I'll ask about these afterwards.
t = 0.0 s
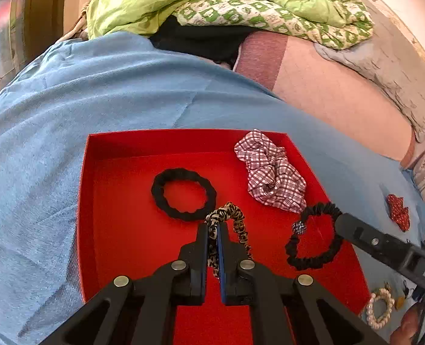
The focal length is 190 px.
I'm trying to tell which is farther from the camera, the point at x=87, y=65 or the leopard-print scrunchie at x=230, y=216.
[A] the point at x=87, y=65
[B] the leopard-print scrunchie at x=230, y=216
A
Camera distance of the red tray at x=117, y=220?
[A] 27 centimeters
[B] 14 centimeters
B
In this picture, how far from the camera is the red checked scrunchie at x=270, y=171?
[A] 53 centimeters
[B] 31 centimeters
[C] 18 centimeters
C
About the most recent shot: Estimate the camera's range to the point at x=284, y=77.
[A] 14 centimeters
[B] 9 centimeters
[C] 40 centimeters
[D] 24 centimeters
C
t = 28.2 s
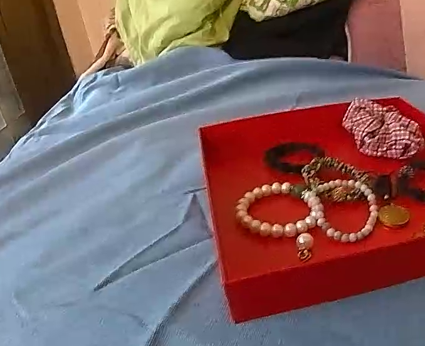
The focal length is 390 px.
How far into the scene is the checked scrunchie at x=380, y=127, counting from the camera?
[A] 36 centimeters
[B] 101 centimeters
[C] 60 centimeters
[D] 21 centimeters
A
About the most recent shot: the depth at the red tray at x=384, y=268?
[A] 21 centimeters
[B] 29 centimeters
A
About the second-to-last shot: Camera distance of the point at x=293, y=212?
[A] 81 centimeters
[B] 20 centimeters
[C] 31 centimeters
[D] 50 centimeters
B
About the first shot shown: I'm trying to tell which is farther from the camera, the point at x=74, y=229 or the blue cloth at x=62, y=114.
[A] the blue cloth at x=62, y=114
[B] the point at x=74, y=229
A
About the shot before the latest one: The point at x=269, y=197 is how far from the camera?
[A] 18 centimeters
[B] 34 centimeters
A
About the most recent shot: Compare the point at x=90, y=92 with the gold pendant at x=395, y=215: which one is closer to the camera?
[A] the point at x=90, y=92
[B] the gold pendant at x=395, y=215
B
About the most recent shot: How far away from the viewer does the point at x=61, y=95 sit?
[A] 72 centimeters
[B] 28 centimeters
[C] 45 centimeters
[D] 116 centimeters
D
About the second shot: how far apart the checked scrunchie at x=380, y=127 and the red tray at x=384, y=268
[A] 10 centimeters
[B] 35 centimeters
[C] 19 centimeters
C
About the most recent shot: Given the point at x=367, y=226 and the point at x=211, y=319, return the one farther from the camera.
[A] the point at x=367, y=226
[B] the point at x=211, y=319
A
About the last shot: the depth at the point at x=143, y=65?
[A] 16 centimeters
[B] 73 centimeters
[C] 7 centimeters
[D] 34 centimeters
B
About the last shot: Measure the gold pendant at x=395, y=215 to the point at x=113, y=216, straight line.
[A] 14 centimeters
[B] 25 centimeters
B
